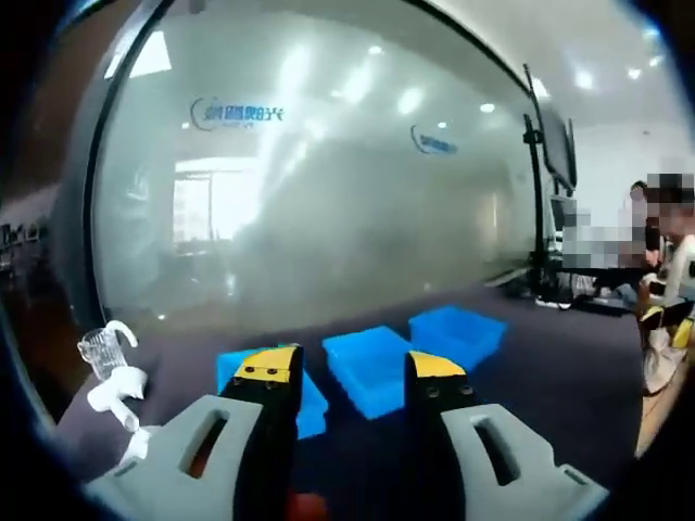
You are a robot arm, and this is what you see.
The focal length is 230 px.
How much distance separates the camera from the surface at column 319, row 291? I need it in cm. 57.3 centimeters
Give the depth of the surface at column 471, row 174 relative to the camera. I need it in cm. 82.8 centimeters
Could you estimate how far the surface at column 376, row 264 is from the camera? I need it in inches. 25.3 inches
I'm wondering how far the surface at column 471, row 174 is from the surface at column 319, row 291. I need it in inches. 29.7 inches
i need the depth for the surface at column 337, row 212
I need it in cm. 57.2 centimeters
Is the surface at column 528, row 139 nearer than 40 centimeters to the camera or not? nope
